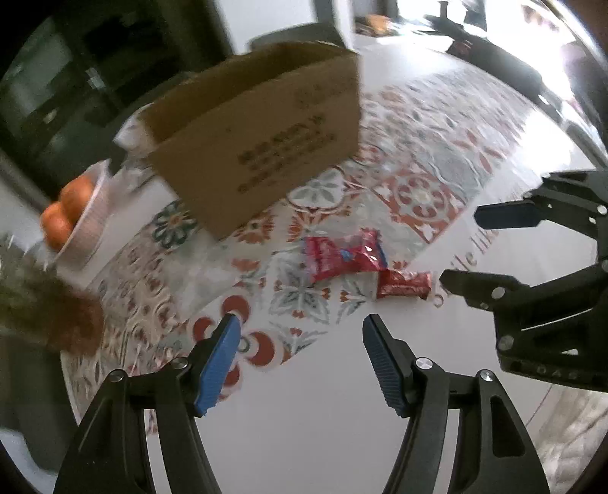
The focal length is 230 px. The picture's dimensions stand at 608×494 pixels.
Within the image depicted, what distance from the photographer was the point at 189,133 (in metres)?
0.149

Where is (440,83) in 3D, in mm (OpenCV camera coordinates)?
(350, -439, 382)

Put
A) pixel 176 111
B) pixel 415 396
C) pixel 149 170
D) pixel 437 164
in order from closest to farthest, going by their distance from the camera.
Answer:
pixel 415 396 < pixel 176 111 < pixel 437 164 < pixel 149 170

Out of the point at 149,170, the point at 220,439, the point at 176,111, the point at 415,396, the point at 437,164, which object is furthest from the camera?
the point at 149,170

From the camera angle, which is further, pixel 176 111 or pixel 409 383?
pixel 176 111

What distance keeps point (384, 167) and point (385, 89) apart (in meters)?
0.262

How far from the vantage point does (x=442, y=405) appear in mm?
52

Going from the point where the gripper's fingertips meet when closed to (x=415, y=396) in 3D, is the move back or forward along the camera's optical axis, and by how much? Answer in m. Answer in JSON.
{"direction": "back", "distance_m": 0.068}

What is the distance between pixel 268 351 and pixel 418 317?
0.151 m

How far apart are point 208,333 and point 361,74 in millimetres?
613

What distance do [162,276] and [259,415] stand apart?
0.212 metres

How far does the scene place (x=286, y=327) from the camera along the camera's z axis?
0.222m

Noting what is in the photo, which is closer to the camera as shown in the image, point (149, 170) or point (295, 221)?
point (295, 221)

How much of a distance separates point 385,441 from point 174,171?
309 mm

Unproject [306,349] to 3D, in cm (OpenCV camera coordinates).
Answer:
(0.5, 8.7, 21.1)

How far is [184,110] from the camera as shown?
0.234 meters

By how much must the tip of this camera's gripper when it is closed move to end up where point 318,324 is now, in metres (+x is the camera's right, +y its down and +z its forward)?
(0.016, 0.029, 0.088)

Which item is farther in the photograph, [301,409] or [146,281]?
[146,281]

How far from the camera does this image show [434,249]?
227 millimetres

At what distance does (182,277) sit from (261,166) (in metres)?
0.166

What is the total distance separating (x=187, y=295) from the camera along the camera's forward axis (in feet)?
0.837

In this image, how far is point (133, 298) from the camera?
0.268m

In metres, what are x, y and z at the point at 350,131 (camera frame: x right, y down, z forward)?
(0.061, -0.158, 0.256)

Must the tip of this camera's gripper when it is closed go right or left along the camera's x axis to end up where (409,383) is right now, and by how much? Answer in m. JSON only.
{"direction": "right", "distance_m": 0.038}

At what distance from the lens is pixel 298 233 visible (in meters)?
0.263

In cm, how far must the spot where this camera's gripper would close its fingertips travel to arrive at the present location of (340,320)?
9.7

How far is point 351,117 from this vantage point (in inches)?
9.31
